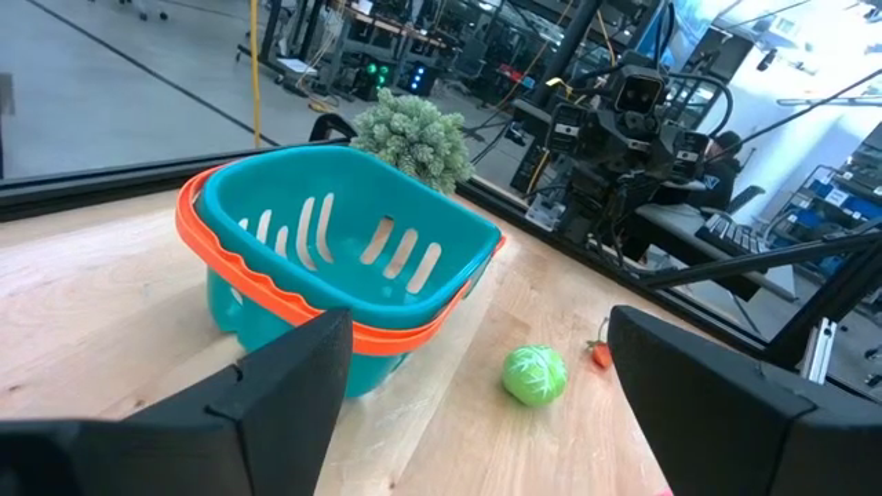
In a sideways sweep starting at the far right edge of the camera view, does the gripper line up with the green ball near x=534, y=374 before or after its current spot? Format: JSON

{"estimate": "before"}

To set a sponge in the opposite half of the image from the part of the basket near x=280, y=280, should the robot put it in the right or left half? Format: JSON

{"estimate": "right"}

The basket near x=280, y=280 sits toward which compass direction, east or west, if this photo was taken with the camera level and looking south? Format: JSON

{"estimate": "east"}

